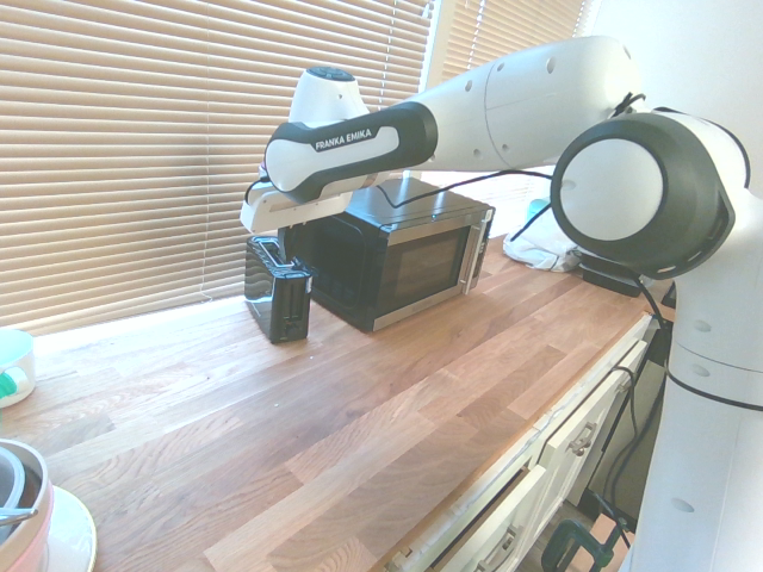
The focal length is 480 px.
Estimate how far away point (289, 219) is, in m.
0.776
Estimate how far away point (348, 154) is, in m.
0.514
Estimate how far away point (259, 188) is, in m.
0.706
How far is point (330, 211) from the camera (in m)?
0.834
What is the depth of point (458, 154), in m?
0.469
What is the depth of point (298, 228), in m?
0.819
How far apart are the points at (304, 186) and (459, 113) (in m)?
0.208
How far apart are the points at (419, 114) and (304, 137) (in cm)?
15.4
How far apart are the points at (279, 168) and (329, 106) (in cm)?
12.9
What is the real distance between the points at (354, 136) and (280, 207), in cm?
28.0
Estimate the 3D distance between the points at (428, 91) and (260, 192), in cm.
33.0
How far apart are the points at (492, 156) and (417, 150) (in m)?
0.073
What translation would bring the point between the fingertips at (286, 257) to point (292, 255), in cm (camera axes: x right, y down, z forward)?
1.3, -0.4, -1.1
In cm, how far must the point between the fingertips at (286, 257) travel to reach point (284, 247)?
3.6
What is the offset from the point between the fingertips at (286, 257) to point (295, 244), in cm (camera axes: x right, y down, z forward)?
2.0, -2.2, -2.8
